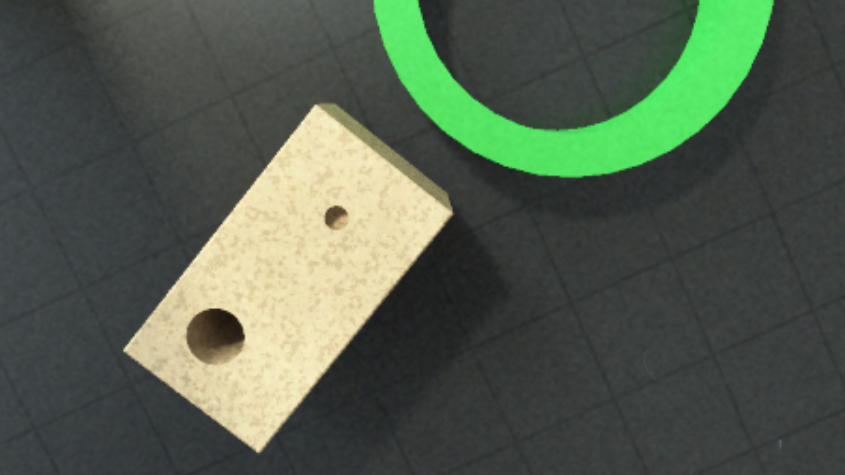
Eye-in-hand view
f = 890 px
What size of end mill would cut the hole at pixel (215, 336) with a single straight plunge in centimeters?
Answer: 1.3
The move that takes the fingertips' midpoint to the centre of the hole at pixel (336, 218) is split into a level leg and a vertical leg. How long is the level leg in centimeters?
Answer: 4.2
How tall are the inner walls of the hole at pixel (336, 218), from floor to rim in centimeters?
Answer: 0.5
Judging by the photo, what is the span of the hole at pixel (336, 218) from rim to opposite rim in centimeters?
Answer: 0.6
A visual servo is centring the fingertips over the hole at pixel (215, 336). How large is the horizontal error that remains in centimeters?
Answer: 4.6
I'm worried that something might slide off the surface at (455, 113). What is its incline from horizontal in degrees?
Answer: 0
